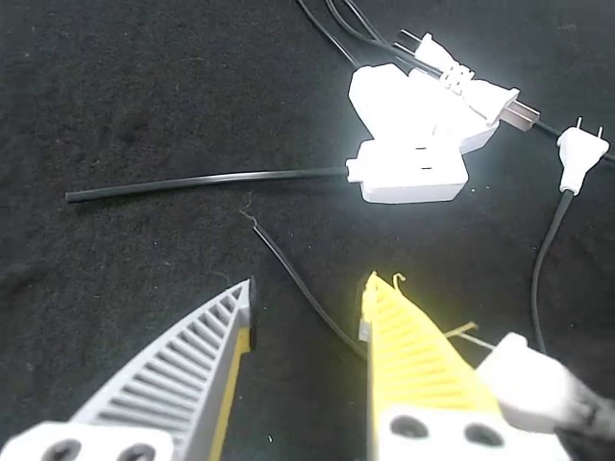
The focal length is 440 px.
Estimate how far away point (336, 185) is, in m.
0.222
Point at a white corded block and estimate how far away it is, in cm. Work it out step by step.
Pixel: (394, 173)
Edge pixels: (349, 171), (466, 171)
Size in pixels = 466 − 349 = 117 px
Real size ≈ 5.6 cm
Distance from the camera = focal length × real size / size in pixels = 440 × 5.6 / 117 = 21.1 cm
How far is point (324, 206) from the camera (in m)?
0.216
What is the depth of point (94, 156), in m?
0.213
